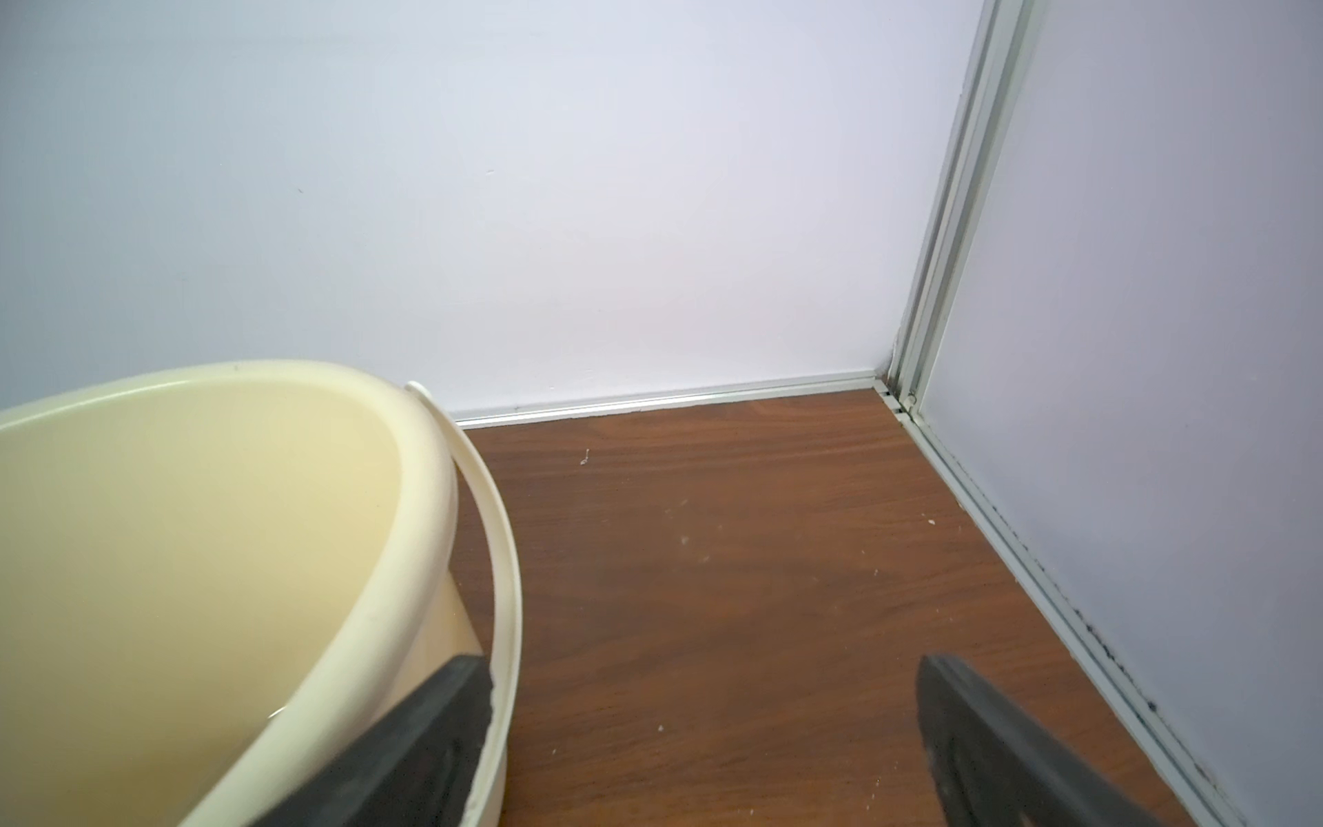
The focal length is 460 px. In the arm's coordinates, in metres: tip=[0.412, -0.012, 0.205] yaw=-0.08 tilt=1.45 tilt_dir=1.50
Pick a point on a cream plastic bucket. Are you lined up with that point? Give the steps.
Cream plastic bucket: pixel (231, 604)
Going straight down, the gripper lands: below the picture
Error right in the picture ≈ -0.212 m
Error up in the picture ≈ 0.078 m
Picture right, in the arm's axes = (cos(yaw), sin(yaw)) = (cos(-0.08), sin(-0.08)) = (0.997, -0.080)
Picture up, in the arm's axes = (-sin(yaw), cos(yaw)) = (0.080, 0.997)
Move = error right × picture right + error up × picture up = -0.212 × (0.997, -0.080) + 0.078 × (0.080, 0.997) = (-0.205, 0.095) m
Target = tip + move = (0.412, -0.012) + (-0.205, 0.095) = (0.207, 0.083) m
Length of the move = √((-0.205)² + 0.095²) = 0.226 m
Lined up (within 0.02 m)? 0.226 ≥ 0.02, so no
